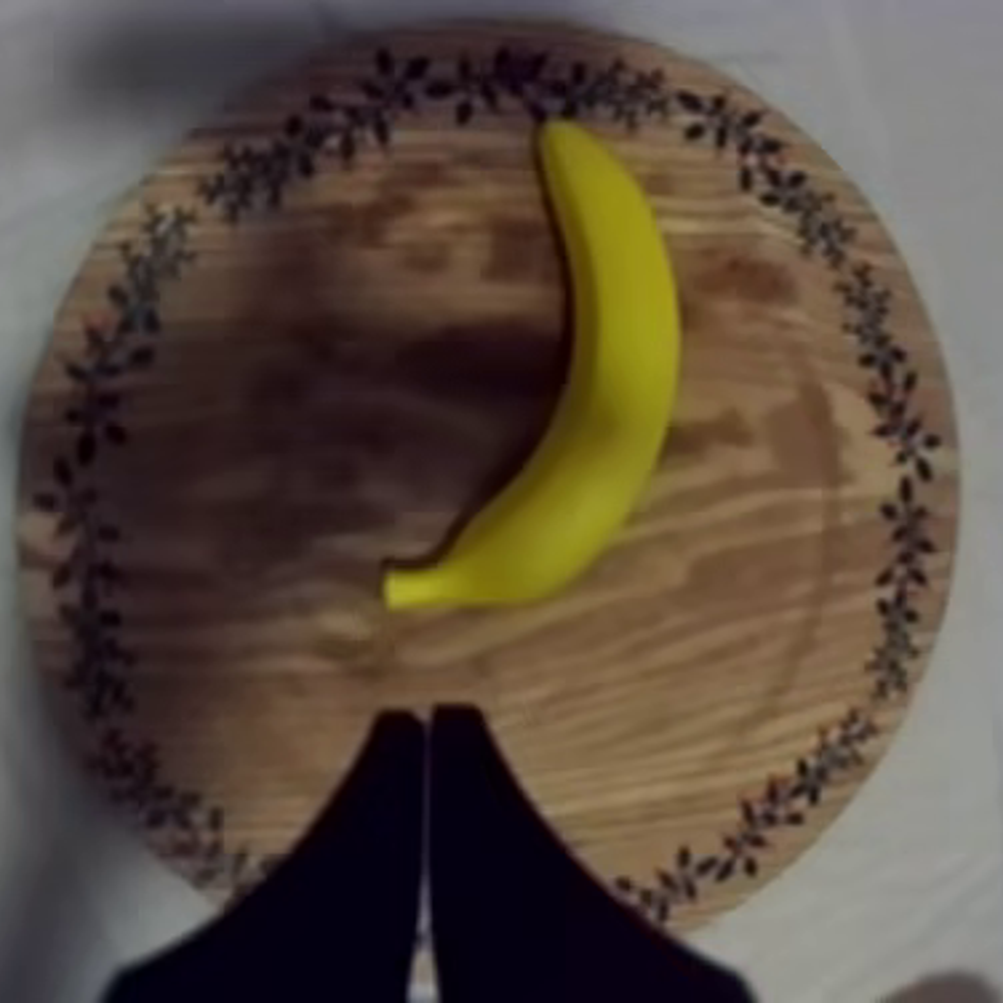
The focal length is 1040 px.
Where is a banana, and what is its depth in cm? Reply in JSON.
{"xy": [534, 537], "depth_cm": 28.9}
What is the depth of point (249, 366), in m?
0.292
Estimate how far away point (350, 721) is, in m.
0.312
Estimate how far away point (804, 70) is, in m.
0.314
